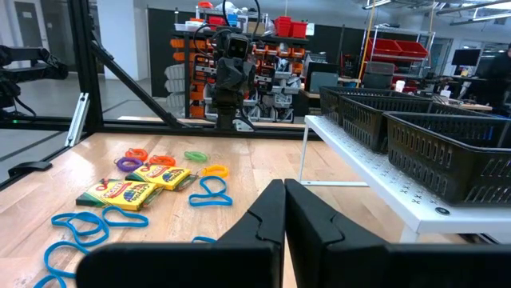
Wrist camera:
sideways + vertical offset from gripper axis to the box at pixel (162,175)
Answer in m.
Left 0.189 m; down 0.167 m.
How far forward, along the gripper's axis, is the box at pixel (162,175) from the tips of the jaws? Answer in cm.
Approx. 33.3 cm.
